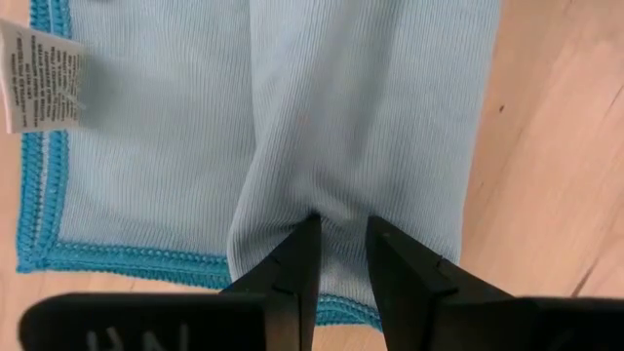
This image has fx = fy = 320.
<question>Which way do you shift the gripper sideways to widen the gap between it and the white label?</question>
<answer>right</answer>
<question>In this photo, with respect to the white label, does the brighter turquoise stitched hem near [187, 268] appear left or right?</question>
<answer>right</answer>
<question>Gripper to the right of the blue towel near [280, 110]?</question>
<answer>yes</answer>
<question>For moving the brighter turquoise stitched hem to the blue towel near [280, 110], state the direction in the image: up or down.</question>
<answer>up</answer>
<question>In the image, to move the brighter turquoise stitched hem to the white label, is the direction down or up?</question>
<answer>up</answer>
